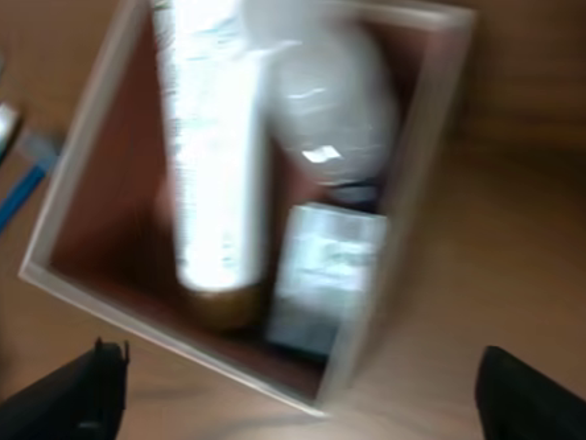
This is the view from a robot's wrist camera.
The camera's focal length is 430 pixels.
How far does the camera sit from pixel (50, 25)? Reply in plain English.
Answer:
In this image, the depth of pixel (50, 25) is roughly 16 inches.
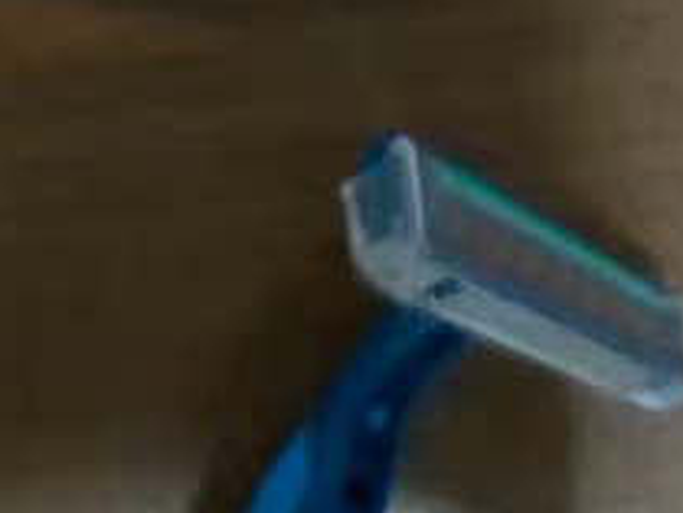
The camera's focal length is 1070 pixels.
How far does the camera sit from pixel (393, 233)? Reply in plain English.
Answer:
In this image, the depth of pixel (393, 233) is roughly 3 inches.
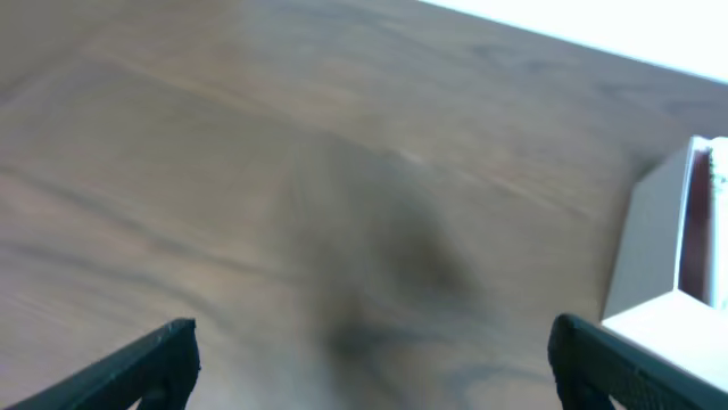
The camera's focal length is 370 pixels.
How far does the camera sit from pixel (72, 92)? Reply in plain English.
Answer:
In this image, the depth of pixel (72, 92) is roughly 18 inches.
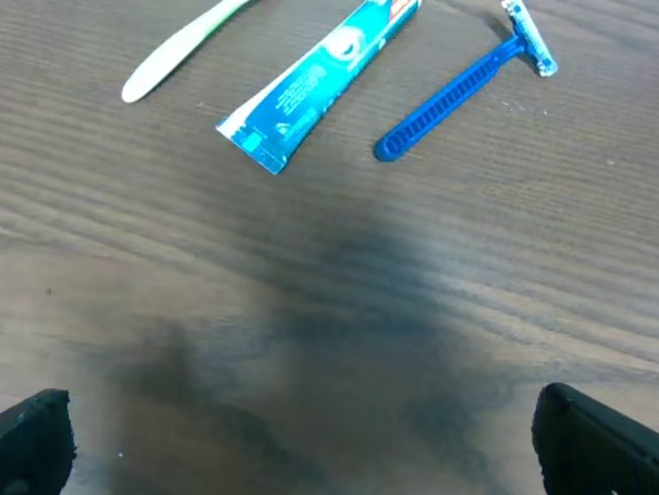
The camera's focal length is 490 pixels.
How far does the camera sit from pixel (155, 234)? Reply in plain English.
Answer:
In this image, the depth of pixel (155, 234) is roughly 7 inches.
